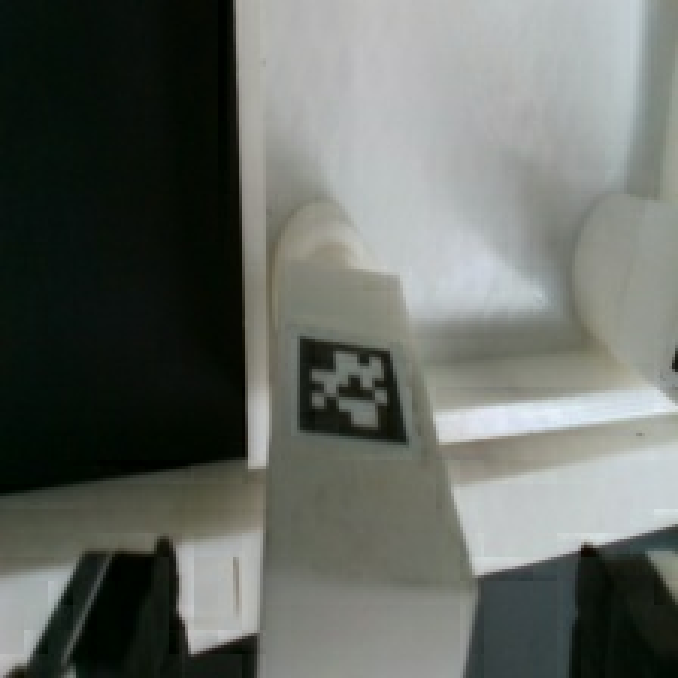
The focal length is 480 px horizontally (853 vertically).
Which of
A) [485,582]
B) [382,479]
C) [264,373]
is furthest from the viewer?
[485,582]

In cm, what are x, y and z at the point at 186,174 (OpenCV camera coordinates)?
(-5.1, -2.9, 15.4)

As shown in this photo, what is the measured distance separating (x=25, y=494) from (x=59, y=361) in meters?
0.03

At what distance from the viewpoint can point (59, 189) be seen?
0.15 meters

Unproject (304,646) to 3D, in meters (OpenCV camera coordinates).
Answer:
(-0.006, 0.026, 0.070)

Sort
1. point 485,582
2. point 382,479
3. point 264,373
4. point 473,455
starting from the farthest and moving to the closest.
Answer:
point 485,582 > point 473,455 > point 264,373 > point 382,479

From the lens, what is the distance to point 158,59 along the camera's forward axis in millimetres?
147

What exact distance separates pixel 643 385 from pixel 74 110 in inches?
7.71

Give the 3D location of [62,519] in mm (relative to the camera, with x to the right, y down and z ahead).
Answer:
(-88, 33, 150)

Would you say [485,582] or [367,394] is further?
[485,582]

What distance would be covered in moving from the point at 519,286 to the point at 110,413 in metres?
0.15

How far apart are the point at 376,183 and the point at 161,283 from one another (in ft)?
0.24

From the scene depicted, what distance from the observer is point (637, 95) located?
0.18m

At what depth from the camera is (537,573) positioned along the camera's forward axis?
0.21m

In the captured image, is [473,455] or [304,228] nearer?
[304,228]

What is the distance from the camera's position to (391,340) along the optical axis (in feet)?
0.35

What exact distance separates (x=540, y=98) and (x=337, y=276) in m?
0.10

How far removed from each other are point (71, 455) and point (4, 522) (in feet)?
0.07

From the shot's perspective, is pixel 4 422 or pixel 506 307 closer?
pixel 4 422

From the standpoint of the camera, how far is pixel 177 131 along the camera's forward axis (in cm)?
15.1

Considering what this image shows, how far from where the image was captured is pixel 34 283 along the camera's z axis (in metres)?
0.15

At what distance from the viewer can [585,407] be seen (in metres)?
0.17

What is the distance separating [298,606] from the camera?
0.07 meters
